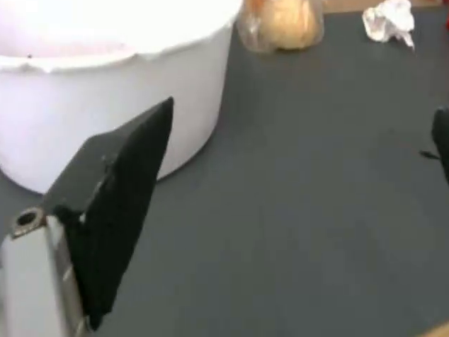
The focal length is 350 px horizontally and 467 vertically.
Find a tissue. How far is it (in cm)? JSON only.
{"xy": [387, 21], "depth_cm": 47.1}
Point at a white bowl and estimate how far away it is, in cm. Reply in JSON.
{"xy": [61, 40], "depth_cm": 34.8}
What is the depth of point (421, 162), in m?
0.307
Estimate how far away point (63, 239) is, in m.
0.075
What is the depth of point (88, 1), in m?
0.360
